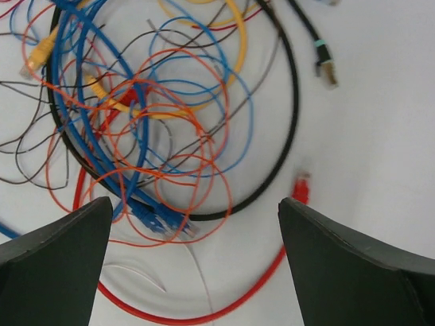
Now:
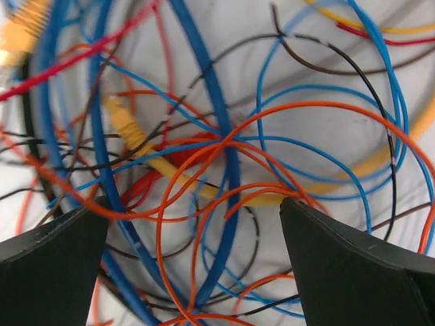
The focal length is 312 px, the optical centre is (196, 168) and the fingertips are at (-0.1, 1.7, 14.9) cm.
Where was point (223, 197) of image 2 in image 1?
[142, 112]
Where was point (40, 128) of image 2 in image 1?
[57, 102]
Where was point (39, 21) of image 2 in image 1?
[49, 48]
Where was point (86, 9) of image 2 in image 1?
[74, 46]
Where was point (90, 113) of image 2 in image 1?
[79, 85]
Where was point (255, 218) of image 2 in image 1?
[166, 126]
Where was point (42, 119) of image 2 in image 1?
[57, 95]
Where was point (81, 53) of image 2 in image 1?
[72, 61]
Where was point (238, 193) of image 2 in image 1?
[148, 108]
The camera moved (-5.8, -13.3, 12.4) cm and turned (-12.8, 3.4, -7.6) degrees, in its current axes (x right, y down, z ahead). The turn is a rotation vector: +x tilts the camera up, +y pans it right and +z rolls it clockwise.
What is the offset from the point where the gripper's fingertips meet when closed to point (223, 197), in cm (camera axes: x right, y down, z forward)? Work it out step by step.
Same point in image 1: (142, 112)
Lens distortion: small
With the camera's turn undone = (142, 112) rotated by (12.8, -3.4, 7.6) degrees = (132, 26)
Parallax in y = 26 - 197 = -171 px
Pixels from centre = 26 - 168 = -142 px
Depth = (focal length * move down - pixels from centre * move ahead) / parallax = (312 * (-13.3) - (-142) * 12.4) / (-171) = (-4149.6 - (-1760.8)) / (-171) = -2388.8 / (-171) = 14.0 cm
Right of the camera = (x - centre x) * depth / focal length = (223 - 196) * 14.0 / 312 = 1.2 cm
Down from the camera = (y - centre y) * depth / focal length = (197 - 168) * 14.0 / 312 = 1.3 cm
Offset = (right, down, depth) - fingertips = (1.2, 1.3, 14.0) - (-0.1, 1.7, 14.9) = (1.3, -0.4, -0.9) cm
Between the fingers? yes
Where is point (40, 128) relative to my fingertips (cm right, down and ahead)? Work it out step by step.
Same point in image 1: (57, 102)
Lens distortion: small
With the camera's turn undone = (57, 102) rotated by (12.8, -3.4, 7.6) degrees = (37, -1)
Parallax in y = -1 - 128 = -129 px
Pixels from centre = -1 - 168 = -169 px
Depth = (focal length * move down - pixels from centre * move ahead) / parallax = (312 * (-13.3) - (-169) * 12.4) / (-129) = (-4149.6 - (-2095.6)) / (-129) = -2054 / (-129) = 15.9 cm
Right of the camera = (x - centre x) * depth / focal length = (40 - 196) * 15.9 / 312 = -8.0 cm
Down from the camera = (y - centre y) * depth / focal length = (128 - 168) * 15.9 / 312 = -2.0 cm
Offset = (right, down, depth) - fingertips = (-8.0, -2.0, 15.9) - (-0.1, 1.7, 14.9) = (-7.9, -3.7, 1.0) cm
Between the fingers? no
